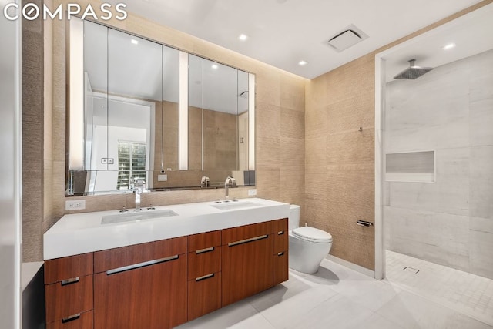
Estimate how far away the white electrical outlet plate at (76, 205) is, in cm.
167.0
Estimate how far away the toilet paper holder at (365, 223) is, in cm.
242.4
